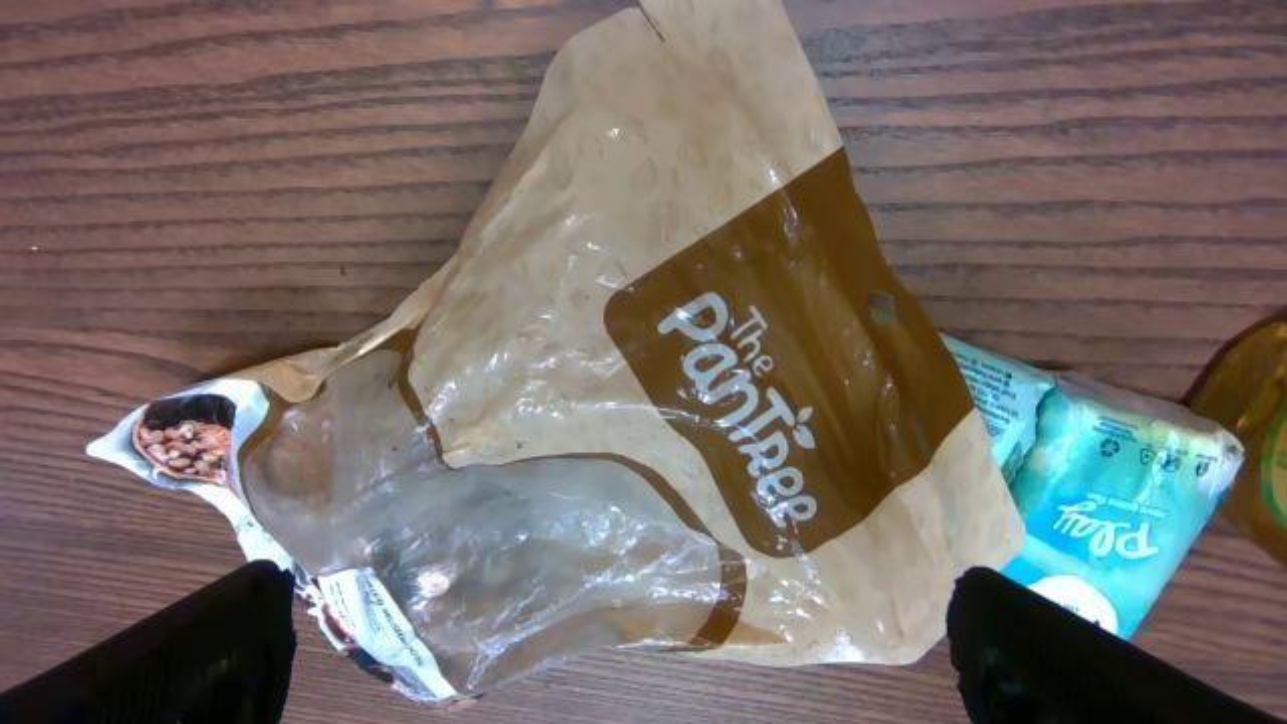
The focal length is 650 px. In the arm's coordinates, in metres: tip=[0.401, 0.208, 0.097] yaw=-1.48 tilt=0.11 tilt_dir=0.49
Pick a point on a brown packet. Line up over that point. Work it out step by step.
Brown packet: pixel (640, 449)
Going straight down, the gripper lands at: (647, 453)
Offset right in the picture ≈ -0.001 m
Offset up in the picture ≈ 0.000 m
Picture right, in the arm's axes = (cos(yaw), sin(yaw)) = (cos(-1.48), sin(-1.48)) = (0.091, -0.996)
Picture up, in the arm's axes = (-sin(yaw), cos(yaw)) = (0.996, 0.091)
Move = offset right × picture right + offset up × picture up = -0.001 × (0.091, -0.996) + 0.000 × (0.996, 0.091) = (0.000, 0.001) m
Target = tip + move = (0.401, 0.208) + (0.000, 0.001) = (0.401, 0.209) m
Length of the move = √(0.000² + 0.001²) = 0.001 m
Lined up before moving (within 0.02 m)? 0.001 < 0.02, so yes
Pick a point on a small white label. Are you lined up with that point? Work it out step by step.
Small white label: pixel (364, 610)
Going straight down, the gripper lands at: (647, 453)
Offset right in the picture ≈ -0.081 m
Offset up in the picture ≈ -0.066 m
Picture right, in the arm's axes = (cos(yaw), sin(yaw)) = (cos(-1.48), sin(-1.48)) = (0.091, -0.996)
Picture up, in the arm's axes = (-sin(yaw), cos(yaw)) = (0.996, 0.091)
Move = offset right × picture right + offset up × picture up = -0.081 × (0.091, -0.996) + (-0.066) × (0.996, 0.091) = (-0.073, 0.075) m
Target = tip + move = (0.401, 0.208) + (-0.073, 0.075) = (0.328, 0.283) m
Length of the move = √((-0.073)² + 0.075²) = 0.105 m
Lined up (within 0.02 m)? 0.105 ≥ 0.02, so no
